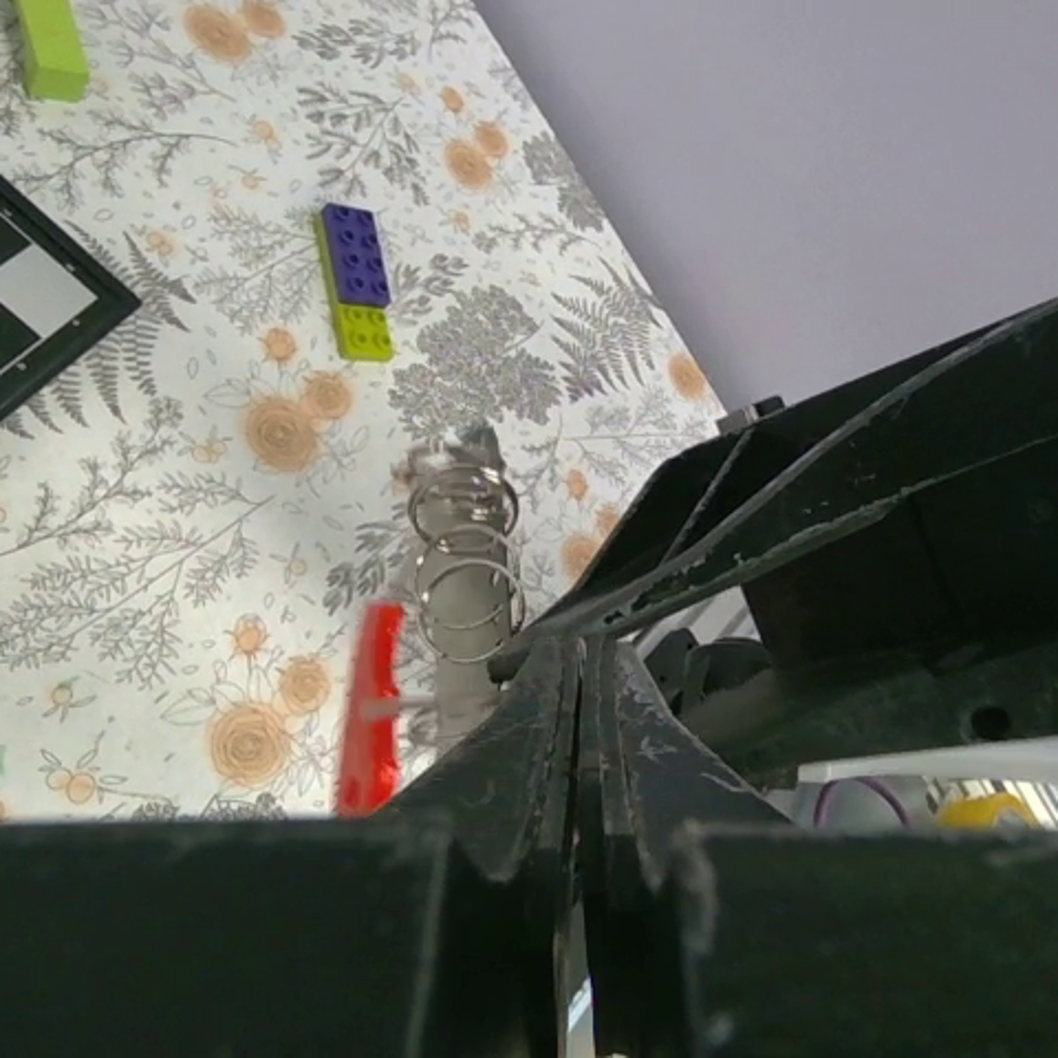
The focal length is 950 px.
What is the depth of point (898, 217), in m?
0.679
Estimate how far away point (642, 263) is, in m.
0.807
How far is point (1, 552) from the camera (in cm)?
42.2
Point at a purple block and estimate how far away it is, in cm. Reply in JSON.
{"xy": [351, 232], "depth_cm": 57.8}
